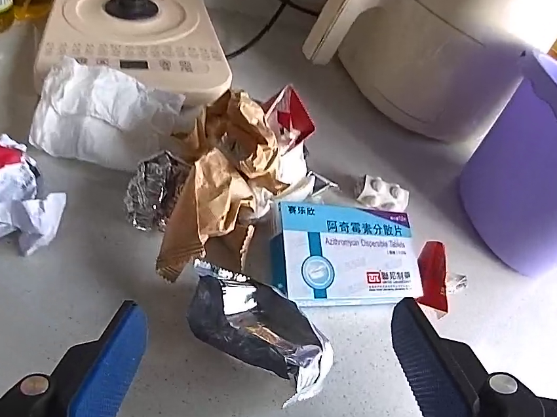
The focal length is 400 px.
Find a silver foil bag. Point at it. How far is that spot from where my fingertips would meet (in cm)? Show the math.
Where the fingertips would meet: at (265, 306), depth ≈ 13.1 cm
Silver foil bag: at (255, 332), depth ≈ 17.9 cm
Forward = object depth − fingertip depth = 17.9 − 13.1 = 4.8 cm
Right of the fingertips ≈ -0.5 cm
Down from the fingertips ≈ 2.5 cm
Distance = √(forward² + right² + down²) = √(4.8² + (-0.5)² + 2.5²) = 5.4 cm
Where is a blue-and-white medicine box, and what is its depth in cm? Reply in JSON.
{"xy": [343, 256], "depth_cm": 25.0}
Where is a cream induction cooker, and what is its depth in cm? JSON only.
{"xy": [137, 31], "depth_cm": 33.8}
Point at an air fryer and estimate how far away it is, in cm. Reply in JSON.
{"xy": [451, 24], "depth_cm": 31.9}
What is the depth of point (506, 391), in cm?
6.6
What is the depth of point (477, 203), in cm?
34.4
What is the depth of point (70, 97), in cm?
24.7
